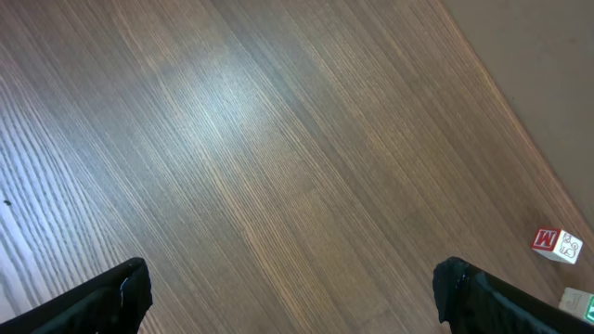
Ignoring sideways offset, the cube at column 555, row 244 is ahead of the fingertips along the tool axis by 20.3 cm.
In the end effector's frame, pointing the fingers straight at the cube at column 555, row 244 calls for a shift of 30.0 cm right and 16.1 cm down.
